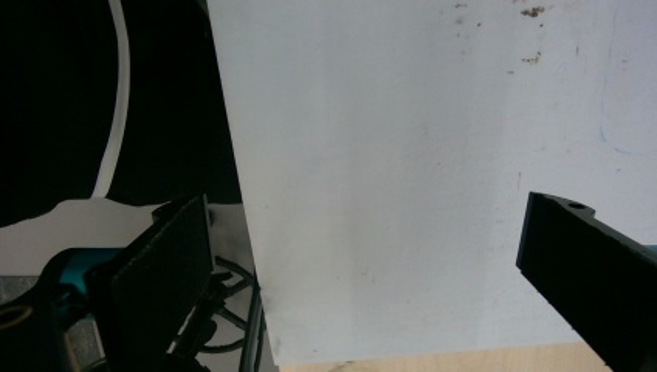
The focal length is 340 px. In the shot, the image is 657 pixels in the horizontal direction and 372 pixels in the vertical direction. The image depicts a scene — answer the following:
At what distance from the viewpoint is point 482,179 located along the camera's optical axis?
0.281 metres

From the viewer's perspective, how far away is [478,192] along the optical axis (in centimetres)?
28.5

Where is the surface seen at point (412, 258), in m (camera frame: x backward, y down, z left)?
(-0.302, 0.064, -0.077)

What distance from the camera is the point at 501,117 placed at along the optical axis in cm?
26.5

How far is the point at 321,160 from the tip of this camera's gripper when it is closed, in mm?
163

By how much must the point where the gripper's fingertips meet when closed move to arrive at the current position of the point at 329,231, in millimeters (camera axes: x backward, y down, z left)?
(-179, 31, 7)

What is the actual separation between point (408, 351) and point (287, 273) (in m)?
0.147

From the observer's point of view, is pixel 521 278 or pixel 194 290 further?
pixel 521 278

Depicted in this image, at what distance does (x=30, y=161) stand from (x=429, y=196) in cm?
33.8

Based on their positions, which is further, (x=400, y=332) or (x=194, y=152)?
(x=194, y=152)

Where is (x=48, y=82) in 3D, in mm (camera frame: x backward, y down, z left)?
(-272, -85, 227)

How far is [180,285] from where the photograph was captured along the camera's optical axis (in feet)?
0.265

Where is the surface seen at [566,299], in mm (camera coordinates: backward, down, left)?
(-82, 28, -59)

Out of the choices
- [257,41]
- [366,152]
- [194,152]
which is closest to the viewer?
[257,41]

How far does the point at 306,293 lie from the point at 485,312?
17.4cm

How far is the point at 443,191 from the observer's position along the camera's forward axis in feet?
0.929

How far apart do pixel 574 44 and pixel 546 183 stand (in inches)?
4.32

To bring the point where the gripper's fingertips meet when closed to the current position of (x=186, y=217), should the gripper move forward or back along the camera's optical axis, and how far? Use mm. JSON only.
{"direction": "back", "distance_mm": 27}

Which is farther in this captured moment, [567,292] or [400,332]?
[400,332]

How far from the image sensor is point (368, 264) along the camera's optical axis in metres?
0.302

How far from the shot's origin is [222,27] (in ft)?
0.789

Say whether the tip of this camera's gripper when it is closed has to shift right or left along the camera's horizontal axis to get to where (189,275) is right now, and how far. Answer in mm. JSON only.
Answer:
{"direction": "left", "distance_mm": 44}

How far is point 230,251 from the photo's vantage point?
97.2cm

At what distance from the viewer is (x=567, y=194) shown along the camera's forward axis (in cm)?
28.7

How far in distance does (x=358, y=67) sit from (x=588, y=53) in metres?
0.174

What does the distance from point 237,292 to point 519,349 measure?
30.13 inches

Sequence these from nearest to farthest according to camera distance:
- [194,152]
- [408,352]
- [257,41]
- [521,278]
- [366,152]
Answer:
1. [257,41]
2. [366,152]
3. [521,278]
4. [408,352]
5. [194,152]
